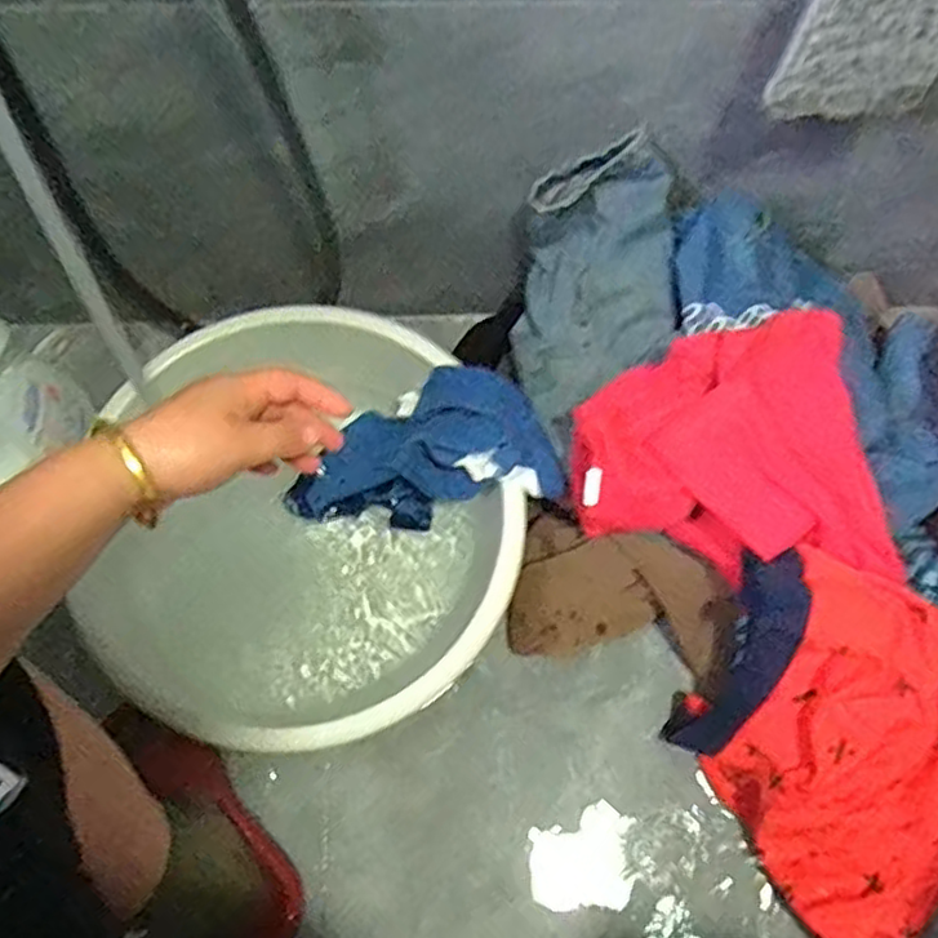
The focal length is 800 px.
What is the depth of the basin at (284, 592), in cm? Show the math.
Endpoints: (68, 595), (511, 595)
Actual size ≈ 40.9 cm
Size in the image = 511 - 68 = 443 px
Depth = focal length · actual size / size in the image = 800 · 40.9 / 443 = 73.9 cm
